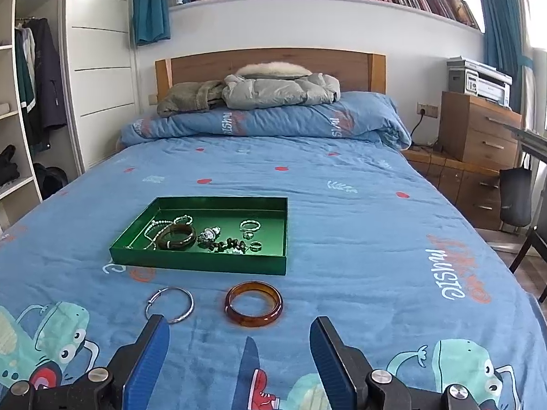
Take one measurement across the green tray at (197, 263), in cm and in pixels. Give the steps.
Physical size ≈ 30.9 cm
Edges: (123, 231), (287, 236)
Size in pixels = √((287 − 123)² + (236 − 231)²) = 164 px
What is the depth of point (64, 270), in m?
0.461
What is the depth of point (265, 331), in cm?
33.0
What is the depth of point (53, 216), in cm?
69.6
